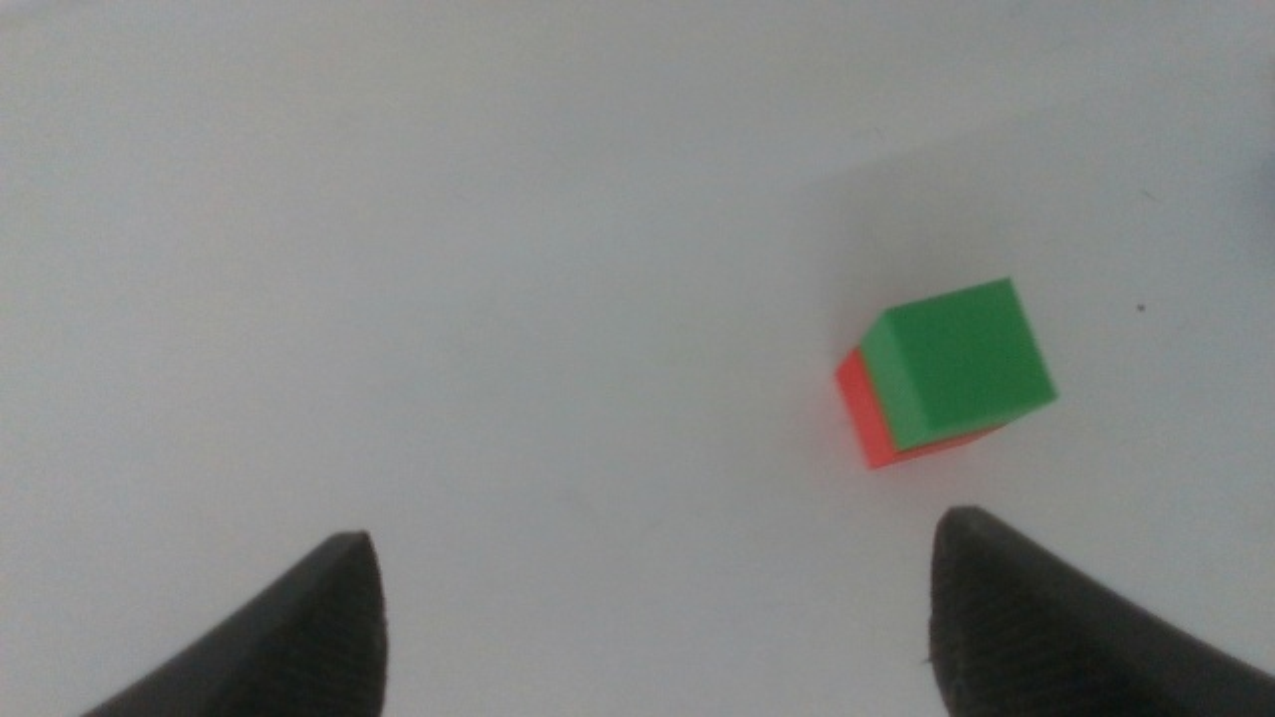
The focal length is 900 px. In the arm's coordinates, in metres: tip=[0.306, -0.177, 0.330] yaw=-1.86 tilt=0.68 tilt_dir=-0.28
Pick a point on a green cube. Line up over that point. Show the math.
Green cube: at (965, 359)
Spot straight below the gripper: (674, 618)
Error right in the image ≈ 0.105 m
Error up in the image ≈ 0.080 m
Image right, in the arm's axes = (cos(yaw), sin(yaw)) = (cos(-1.86), sin(-1.86)) = (-0.285, -0.958)
Image up, in the arm's axes = (-sin(yaw), cos(yaw)) = (0.958, -0.285)
Move = error right × image right + error up × image up = 0.105 × (-0.285, -0.958) + 0.080 × (0.958, -0.285) = (0.047, -0.123) m
Goal = tip + move = (0.306, -0.177) + (0.047, -0.123) = (0.353, -0.300) m
Distance to move = √(0.047² + (-0.123)²) = 0.132 m
Lined up to begin with (within 0.02 m)? 0.132 ≥ 0.02, so no
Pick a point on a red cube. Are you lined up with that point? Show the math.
Red cube: at (859, 407)
Spot straight below the gripper: (674, 618)
Error right in the image ≈ 0.086 m
Error up in the image ≈ 0.085 m
Image right, in the arm's axes = (cos(yaw), sin(yaw)) = (cos(-1.86), sin(-1.86)) = (-0.285, -0.958)
Image up, in the arm's axes = (-sin(yaw), cos(yaw)) = (0.958, -0.285)
Move = error right × image right + error up × image up = 0.086 × (-0.285, -0.958) + 0.085 × (0.958, -0.285) = (0.057, -0.107) m
Goal = tip + move = (0.306, -0.177) + (0.057, -0.107) = (0.363, -0.284) m
Distance to move = √(0.057² + (-0.107)²) = 0.121 m
Lined up (within 0.02 m)? 0.121 ≥ 0.02, so no
